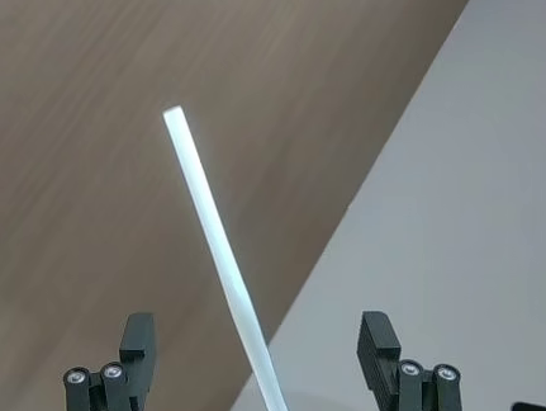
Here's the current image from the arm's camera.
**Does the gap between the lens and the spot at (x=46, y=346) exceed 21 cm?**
Yes

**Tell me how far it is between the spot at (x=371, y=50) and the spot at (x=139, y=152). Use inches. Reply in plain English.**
In the real scene, the spot at (x=371, y=50) and the spot at (x=139, y=152) are separated by 12.9 in, point to point.

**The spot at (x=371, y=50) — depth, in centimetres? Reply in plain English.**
In this image, the depth of the spot at (x=371, y=50) is roughly 61.4 cm.

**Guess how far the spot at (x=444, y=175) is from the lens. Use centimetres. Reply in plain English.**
The estimated depth of the spot at (x=444, y=175) from the camera is 63.5 cm.

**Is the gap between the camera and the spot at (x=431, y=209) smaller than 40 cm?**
No

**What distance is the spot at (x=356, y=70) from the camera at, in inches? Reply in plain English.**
The spot at (x=356, y=70) is at a depth of 23.9 in.

